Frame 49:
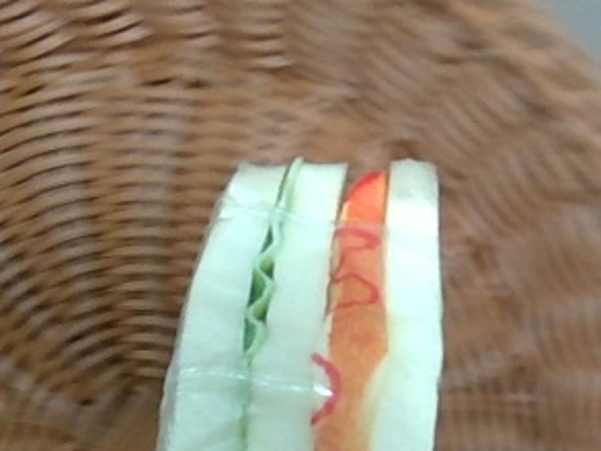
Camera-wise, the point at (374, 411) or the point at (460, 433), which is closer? point at (374, 411)
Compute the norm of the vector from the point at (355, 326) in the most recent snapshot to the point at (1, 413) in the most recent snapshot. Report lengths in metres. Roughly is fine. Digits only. 0.14
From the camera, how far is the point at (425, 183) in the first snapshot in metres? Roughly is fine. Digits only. 0.15
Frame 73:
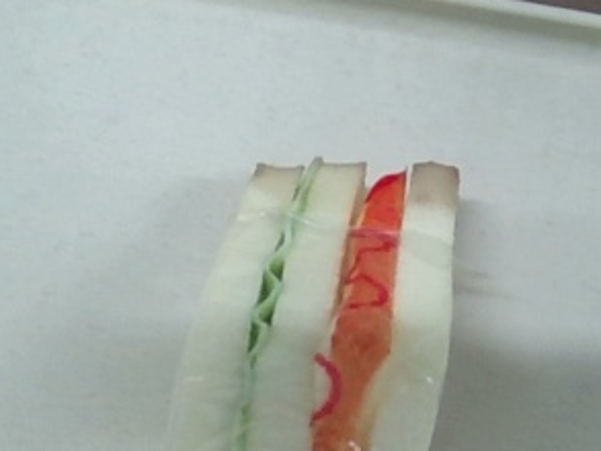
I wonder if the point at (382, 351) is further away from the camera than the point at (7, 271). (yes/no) no
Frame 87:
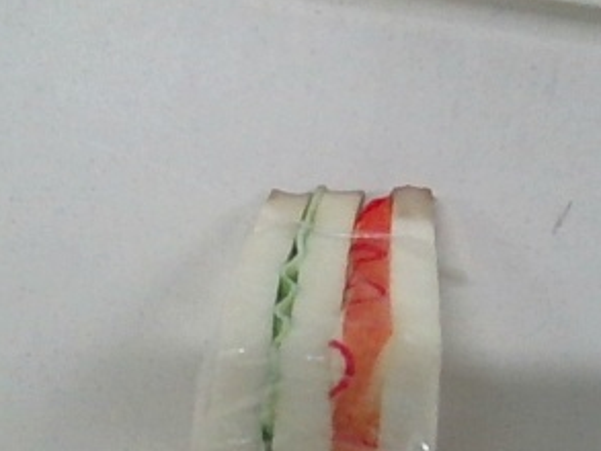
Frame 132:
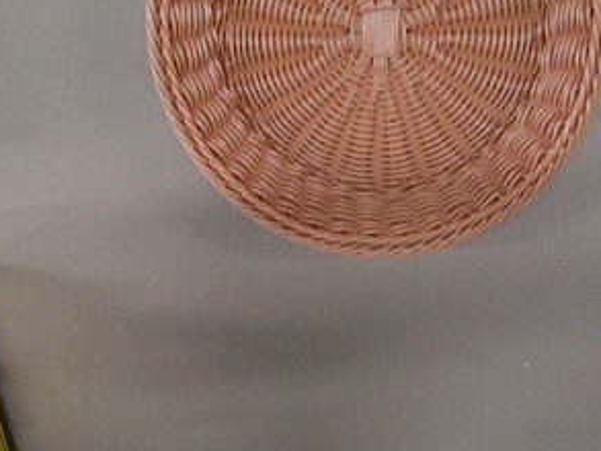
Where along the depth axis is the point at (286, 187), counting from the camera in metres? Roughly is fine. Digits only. 0.57
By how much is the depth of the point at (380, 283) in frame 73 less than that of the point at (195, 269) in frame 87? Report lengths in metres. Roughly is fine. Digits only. 0.09
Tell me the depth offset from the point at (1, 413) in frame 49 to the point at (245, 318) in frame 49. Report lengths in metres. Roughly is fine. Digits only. -0.09
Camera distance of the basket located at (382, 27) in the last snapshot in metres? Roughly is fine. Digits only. 0.55
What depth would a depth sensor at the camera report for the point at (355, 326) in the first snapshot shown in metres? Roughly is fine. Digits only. 0.14
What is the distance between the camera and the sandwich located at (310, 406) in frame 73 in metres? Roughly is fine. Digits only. 0.13
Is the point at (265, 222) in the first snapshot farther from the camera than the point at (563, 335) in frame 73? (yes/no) no
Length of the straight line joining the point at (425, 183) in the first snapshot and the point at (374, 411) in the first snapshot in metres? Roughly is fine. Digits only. 0.05
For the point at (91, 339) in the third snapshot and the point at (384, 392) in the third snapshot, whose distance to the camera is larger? point at (91, 339) in the third snapshot
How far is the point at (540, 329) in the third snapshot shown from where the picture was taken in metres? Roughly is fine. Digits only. 0.22
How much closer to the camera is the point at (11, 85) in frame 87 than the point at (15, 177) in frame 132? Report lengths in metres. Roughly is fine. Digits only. 0.40
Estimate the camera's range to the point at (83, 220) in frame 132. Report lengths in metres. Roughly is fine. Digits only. 0.63
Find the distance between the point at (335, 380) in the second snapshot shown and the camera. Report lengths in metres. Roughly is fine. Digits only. 0.13
